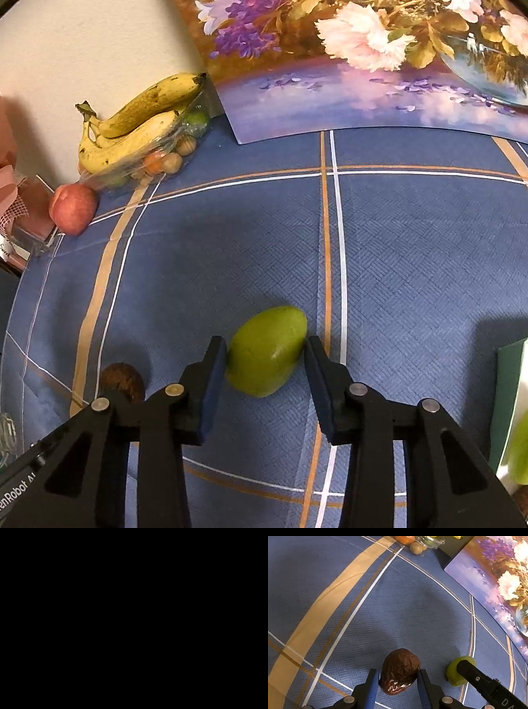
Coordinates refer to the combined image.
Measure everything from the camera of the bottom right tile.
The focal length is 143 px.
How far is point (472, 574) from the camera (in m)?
0.269
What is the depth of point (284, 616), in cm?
11.6
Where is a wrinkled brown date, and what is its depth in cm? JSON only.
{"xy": [399, 673], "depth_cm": 11.2}
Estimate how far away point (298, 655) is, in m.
0.113
